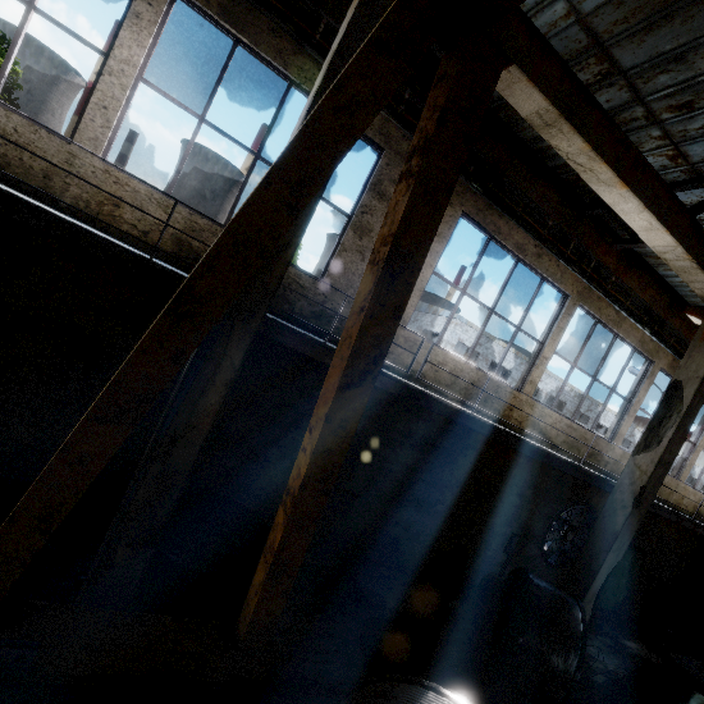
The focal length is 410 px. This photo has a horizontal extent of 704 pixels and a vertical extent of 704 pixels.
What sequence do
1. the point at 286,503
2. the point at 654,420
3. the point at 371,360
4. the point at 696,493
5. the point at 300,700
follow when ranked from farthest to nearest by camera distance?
the point at 696,493 > the point at 654,420 > the point at 300,700 > the point at 286,503 > the point at 371,360

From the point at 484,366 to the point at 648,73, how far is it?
110 ft

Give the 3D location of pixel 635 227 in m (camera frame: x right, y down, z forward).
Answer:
(4.45, -1.94, 6.53)

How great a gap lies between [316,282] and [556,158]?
566 cm

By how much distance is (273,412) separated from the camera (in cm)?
767

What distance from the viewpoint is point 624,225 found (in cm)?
824

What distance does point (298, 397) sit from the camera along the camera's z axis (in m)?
7.81

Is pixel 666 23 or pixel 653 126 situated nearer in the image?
pixel 666 23

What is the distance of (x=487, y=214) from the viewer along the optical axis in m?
8.61

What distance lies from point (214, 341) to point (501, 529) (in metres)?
9.70

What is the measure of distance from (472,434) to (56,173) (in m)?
9.08

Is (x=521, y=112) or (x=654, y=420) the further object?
(x=654, y=420)

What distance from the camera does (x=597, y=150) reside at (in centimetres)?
544

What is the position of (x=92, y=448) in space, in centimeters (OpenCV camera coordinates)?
(-195, 73, 305)

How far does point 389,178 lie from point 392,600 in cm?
812

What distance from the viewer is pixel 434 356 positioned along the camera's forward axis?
8.79 m

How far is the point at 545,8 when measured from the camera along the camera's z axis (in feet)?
19.5

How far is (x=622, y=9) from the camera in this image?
5.51 meters

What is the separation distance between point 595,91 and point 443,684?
976 cm

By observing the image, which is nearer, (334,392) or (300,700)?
(334,392)

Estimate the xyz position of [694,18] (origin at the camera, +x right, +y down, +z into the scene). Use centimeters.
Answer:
(417, -405, 522)

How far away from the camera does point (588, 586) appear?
291 inches

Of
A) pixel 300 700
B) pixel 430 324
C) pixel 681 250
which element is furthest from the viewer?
pixel 430 324
